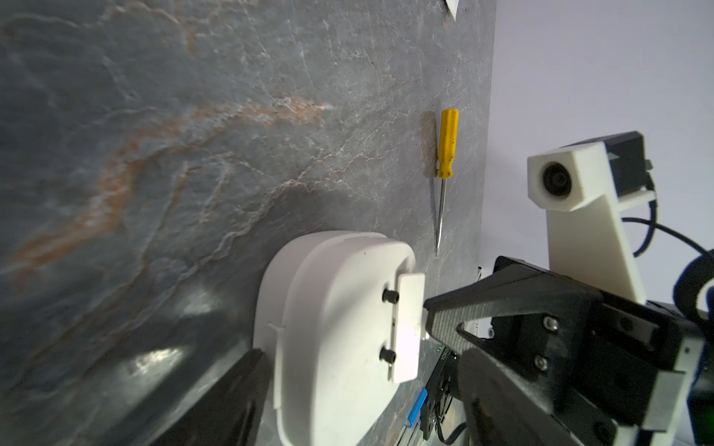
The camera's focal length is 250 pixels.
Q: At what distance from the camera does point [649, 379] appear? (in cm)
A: Approximately 9.9 cm
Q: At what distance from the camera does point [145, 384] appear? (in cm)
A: Approximately 8.0 cm
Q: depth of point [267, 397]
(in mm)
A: Approximately 96 mm
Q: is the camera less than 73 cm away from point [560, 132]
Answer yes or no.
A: Yes
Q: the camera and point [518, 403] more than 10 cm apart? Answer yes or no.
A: No
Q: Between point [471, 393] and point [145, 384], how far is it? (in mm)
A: Approximately 106 mm
